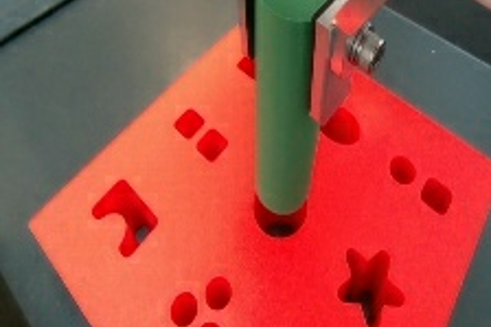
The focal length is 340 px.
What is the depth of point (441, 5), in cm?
36.3
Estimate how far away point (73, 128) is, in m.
0.33
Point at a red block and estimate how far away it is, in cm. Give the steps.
Location: (158, 242)
Endpoints: (73, 179), (447, 318)
Apparent span = √((447 − 73)² + (318 − 179)²) = 399 px
Physical span ≈ 24.5 cm
Distance from the camera = focal length × physical span / apparent span = 340 × 24.5 / 399 = 20.9 cm
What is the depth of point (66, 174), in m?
0.30
